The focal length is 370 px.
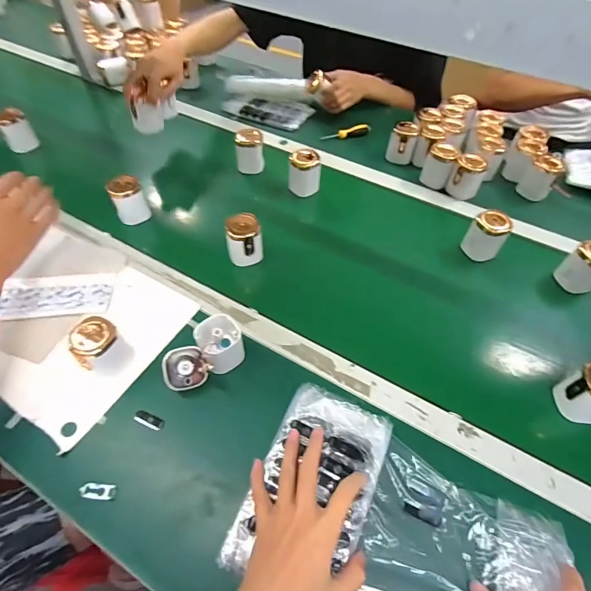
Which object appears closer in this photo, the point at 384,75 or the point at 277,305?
the point at 277,305

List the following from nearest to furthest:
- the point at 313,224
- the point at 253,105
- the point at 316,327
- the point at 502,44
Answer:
the point at 502,44, the point at 316,327, the point at 313,224, the point at 253,105

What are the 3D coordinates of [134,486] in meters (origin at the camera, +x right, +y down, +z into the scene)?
(-0.188, 0.224, 0.438)

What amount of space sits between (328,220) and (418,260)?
20.8 cm

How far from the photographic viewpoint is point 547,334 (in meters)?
0.641

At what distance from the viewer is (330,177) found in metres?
0.809

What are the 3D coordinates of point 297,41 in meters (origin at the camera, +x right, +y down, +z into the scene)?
(0.006, -0.707, 1.040)

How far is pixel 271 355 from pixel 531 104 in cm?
105.6

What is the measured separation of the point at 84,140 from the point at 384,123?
3.081 ft

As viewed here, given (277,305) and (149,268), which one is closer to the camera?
(149,268)

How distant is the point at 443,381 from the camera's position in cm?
65.0

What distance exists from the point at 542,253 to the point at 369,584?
0.576m

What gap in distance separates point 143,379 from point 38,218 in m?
0.287

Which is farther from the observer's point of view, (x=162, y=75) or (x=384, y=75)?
(x=384, y=75)

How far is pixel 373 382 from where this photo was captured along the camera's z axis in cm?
52.6

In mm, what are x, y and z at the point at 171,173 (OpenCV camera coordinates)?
(-285, -281, 860)

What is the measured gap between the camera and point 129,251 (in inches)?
25.14

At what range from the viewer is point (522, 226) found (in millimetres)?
644

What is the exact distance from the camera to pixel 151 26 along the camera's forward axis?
1.106 meters

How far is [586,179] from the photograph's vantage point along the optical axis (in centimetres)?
78.6

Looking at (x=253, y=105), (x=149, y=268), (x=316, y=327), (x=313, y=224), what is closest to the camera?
(x=149, y=268)

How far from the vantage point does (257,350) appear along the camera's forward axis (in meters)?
0.545

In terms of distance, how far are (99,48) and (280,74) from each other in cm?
50.3
